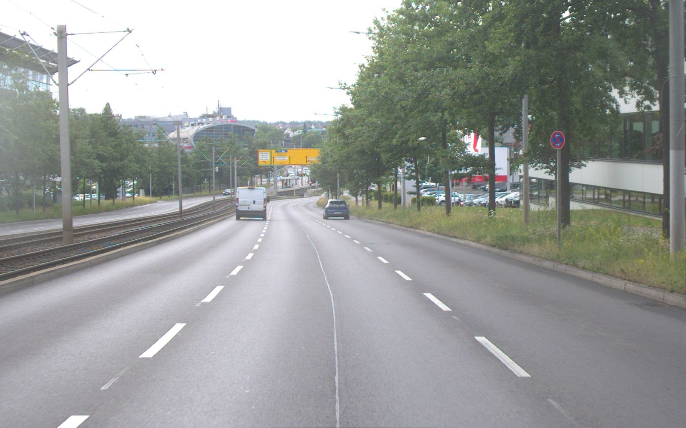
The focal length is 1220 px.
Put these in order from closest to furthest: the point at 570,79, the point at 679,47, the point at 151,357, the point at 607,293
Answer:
the point at 151,357, the point at 607,293, the point at 679,47, the point at 570,79

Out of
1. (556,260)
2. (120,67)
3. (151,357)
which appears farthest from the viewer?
(120,67)

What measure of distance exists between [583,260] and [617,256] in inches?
40.0

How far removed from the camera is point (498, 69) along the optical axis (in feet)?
107

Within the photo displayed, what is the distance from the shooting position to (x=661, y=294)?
59.8ft

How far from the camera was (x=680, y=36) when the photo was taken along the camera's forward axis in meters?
22.6

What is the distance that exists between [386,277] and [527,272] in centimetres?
361

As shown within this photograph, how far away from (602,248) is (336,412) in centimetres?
1887

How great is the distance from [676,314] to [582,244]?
969 cm

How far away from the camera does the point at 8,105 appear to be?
7776cm

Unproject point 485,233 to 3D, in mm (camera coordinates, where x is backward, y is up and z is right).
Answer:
(-40227, -766, 4737)

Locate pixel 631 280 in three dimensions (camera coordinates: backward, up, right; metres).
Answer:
(-20.26, -1.17, 4.82)

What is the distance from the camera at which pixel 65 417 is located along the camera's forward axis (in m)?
8.29

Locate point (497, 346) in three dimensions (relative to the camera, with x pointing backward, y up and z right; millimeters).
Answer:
(-12475, -1382, 1594)

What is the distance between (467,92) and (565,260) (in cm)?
644

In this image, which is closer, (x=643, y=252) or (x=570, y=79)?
(x=643, y=252)

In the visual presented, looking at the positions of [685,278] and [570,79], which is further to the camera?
[570,79]

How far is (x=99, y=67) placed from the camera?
42108mm

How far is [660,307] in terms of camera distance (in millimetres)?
17022

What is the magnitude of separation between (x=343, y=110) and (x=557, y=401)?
70.6m

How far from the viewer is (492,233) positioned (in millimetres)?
37507

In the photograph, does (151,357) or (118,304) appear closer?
(151,357)

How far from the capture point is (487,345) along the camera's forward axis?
12.4 m
